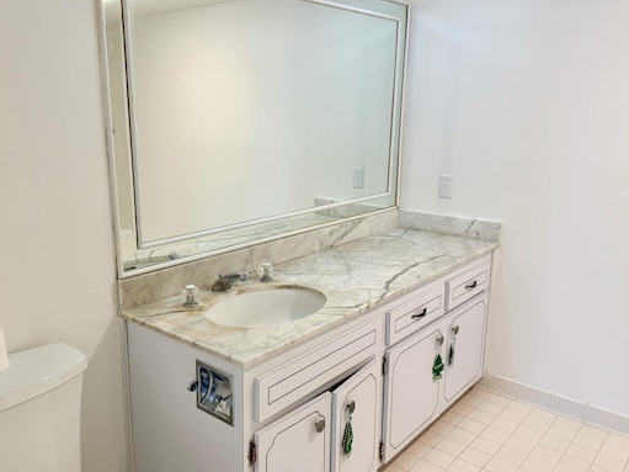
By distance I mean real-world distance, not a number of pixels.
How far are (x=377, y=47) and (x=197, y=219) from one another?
135 centimetres

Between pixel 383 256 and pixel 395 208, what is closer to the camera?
pixel 383 256

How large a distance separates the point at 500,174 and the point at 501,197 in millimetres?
114

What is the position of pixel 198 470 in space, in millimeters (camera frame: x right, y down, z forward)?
(-348, 703, 1630)

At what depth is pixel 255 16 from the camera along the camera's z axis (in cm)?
220

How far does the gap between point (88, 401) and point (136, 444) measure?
0.83 feet

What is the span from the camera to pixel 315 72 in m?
2.57

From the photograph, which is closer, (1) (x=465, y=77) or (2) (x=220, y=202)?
(2) (x=220, y=202)

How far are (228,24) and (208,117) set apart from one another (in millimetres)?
362

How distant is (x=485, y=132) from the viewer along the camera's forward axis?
2718 millimetres

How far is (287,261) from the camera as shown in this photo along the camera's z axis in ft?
7.71

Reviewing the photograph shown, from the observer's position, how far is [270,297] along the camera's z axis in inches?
81.0

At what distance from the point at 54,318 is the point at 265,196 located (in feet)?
3.54

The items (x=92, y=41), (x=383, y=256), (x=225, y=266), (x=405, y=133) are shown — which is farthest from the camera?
(x=405, y=133)

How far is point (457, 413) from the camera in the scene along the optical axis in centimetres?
273

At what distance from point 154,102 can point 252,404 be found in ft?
3.33

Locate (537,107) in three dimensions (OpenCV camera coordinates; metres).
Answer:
(1.01, -0.58, 2.57)

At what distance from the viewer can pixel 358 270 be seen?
2249mm

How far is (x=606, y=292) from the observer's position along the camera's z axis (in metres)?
2.55

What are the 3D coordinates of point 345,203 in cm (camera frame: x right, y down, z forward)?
(15, -16, 271)

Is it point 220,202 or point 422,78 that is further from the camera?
point 422,78

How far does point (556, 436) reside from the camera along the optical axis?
2.57m

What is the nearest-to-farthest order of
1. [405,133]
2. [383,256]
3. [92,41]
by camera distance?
[92,41] → [383,256] → [405,133]
